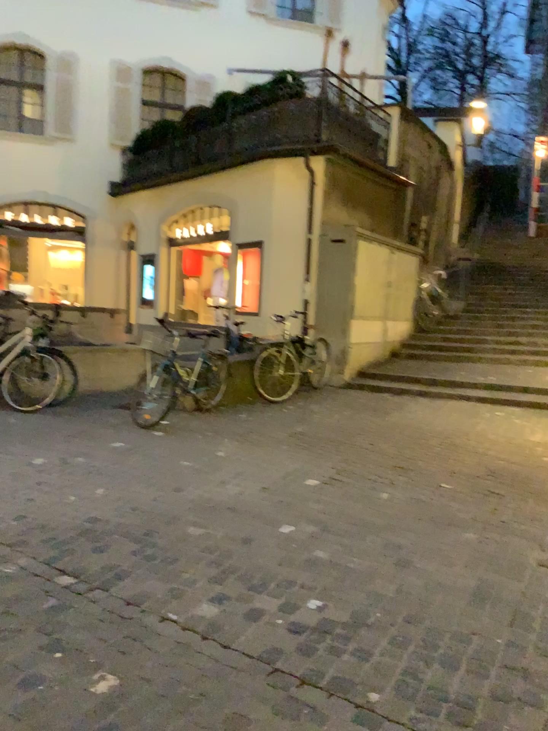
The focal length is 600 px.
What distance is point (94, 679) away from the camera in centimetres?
210

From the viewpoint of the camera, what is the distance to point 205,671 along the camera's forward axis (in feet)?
7.17

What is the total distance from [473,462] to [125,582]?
306cm

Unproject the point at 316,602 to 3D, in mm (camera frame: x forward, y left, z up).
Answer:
(2682, -195, -1087)

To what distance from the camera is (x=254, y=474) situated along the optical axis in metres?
4.43

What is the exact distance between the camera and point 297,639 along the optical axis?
7.87 feet

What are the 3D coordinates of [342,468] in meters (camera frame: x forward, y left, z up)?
(4.62, -0.53, -0.85)

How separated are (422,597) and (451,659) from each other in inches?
17.9

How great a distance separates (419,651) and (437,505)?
5.34ft

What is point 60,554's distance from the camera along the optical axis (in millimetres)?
3062

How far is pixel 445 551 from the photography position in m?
3.24

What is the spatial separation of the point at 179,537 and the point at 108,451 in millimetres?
1723

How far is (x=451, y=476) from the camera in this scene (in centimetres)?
447

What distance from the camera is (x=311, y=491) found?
13.5ft

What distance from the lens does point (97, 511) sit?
3.64 m

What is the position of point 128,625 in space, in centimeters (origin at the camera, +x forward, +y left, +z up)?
(245, 59, -109)
